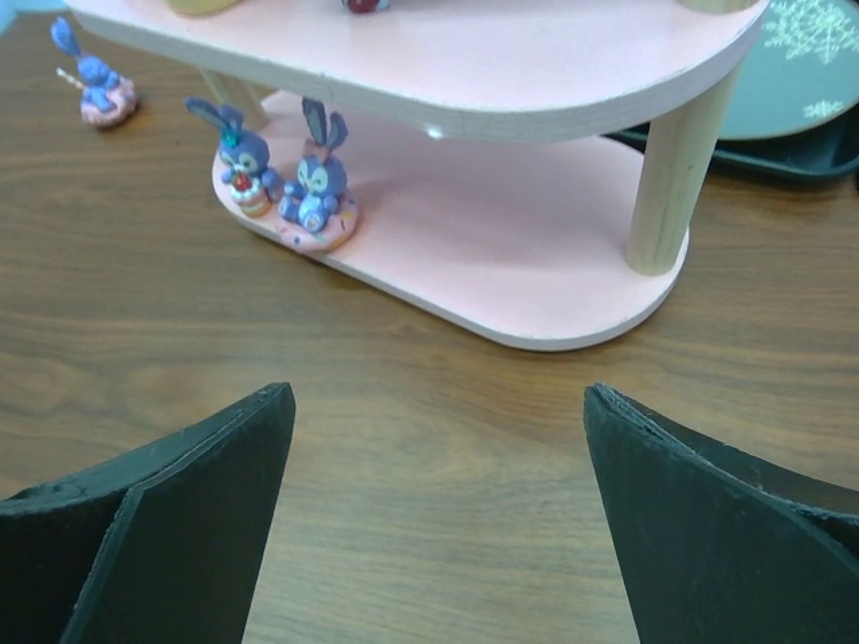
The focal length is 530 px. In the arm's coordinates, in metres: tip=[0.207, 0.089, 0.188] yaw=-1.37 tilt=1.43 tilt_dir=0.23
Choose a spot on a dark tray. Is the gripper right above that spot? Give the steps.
Dark tray: at (822, 153)
Where the gripper would land: (497, 523)
Offset right in the picture: about 0.248 m
Offset up in the picture: about 0.240 m
Picture right, in the arm's axes = (cos(yaw), sin(yaw)) = (cos(-1.37), sin(-1.37)) = (0.199, -0.980)
Picture up, in the arm's axes = (-sin(yaw), cos(yaw)) = (0.980, 0.199)
Move = offset right * picture right + offset up * picture up = 0.248 * (0.199, -0.980) + 0.240 * (0.980, 0.199) = (0.285, -0.195) m
New position = tip + move = (0.207, 0.089) + (0.285, -0.195) = (0.492, -0.106) m
Distance to move = sqrt(0.285^2 + (-0.195)^2) = 0.345 m
Lined up (within 0.02 m)? 0.345 >= 0.02, so no
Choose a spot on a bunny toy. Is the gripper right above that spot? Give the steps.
Bunny toy: at (243, 150)
Where the gripper would land: (497, 523)
Offset right in the picture: about -0.160 m
Offset up in the picture: about 0.245 m
Picture right, in the arm's axes = (cos(yaw), sin(yaw)) = (cos(-1.37), sin(-1.37)) = (0.199, -0.980)
Picture up, in the arm's axes = (-sin(yaw), cos(yaw)) = (0.980, 0.199)
Move = offset right * picture right + offset up * picture up = -0.160 * (0.199, -0.980) + 0.245 * (0.980, 0.199) = (0.208, 0.206) m
New position = tip + move = (0.207, 0.089) + (0.208, 0.206) = (0.415, 0.295) m
Distance to move = sqrt(0.208^2 + 0.206^2) = 0.293 m
Lined up (within 0.02 m)? 0.293 >= 0.02, so no
